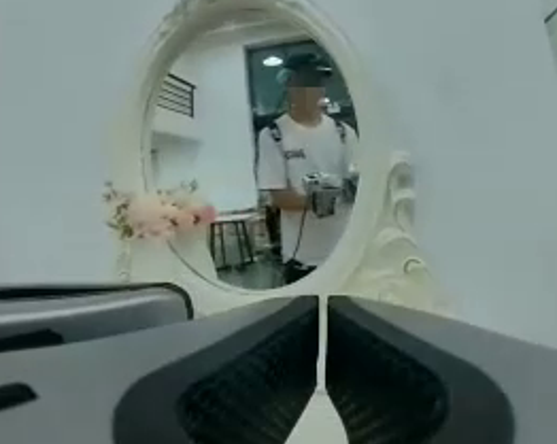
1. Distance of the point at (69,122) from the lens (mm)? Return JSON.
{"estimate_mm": 656}
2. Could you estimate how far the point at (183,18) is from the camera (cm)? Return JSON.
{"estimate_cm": 55.9}
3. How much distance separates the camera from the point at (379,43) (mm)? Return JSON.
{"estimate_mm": 491}
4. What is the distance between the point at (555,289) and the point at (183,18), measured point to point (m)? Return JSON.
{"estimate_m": 0.909}
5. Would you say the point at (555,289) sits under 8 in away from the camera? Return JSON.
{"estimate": false}
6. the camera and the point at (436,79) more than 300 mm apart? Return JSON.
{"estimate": true}
